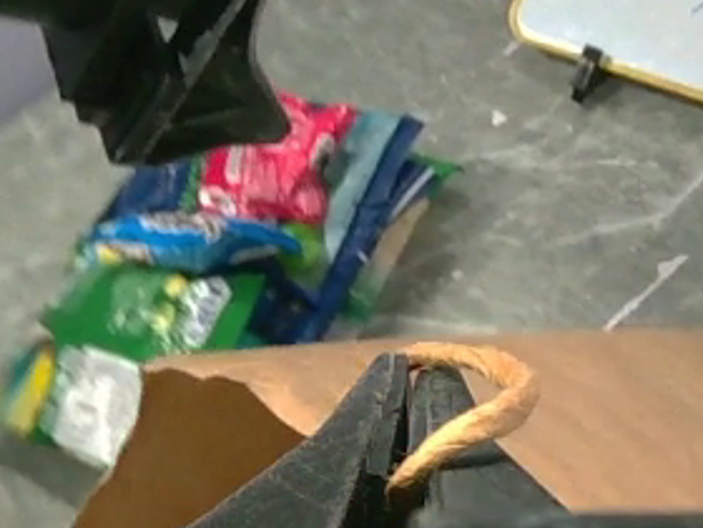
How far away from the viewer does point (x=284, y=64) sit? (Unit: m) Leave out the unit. 0.802
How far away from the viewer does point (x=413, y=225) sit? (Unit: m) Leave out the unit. 0.647
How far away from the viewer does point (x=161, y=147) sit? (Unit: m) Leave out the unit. 0.388
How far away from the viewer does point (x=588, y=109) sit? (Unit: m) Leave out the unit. 0.690
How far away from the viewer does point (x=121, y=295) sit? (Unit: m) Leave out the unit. 0.614
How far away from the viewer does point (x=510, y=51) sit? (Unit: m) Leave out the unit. 0.742
